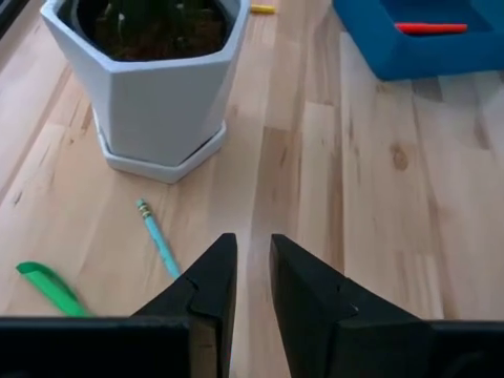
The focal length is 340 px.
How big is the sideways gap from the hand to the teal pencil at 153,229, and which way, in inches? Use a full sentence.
To line the gripper up with the teal pencil at 153,229, it needs to move 2.9 inches left.
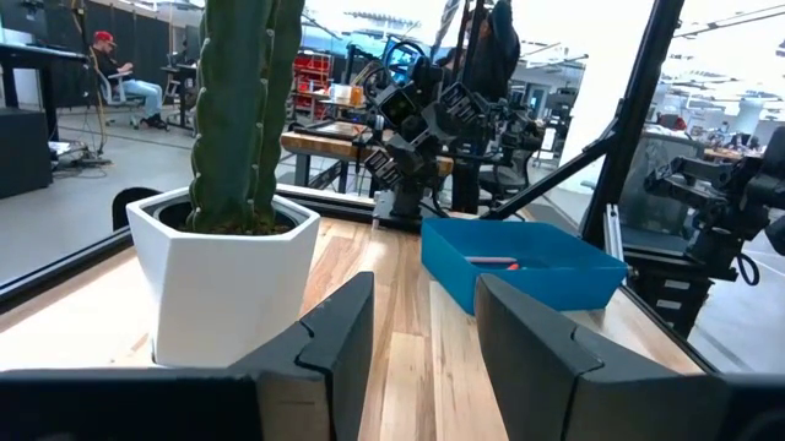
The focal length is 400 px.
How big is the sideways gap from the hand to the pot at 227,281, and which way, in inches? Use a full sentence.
To line the gripper up with the pot at 227,281, it needs to move 5.1 inches left.
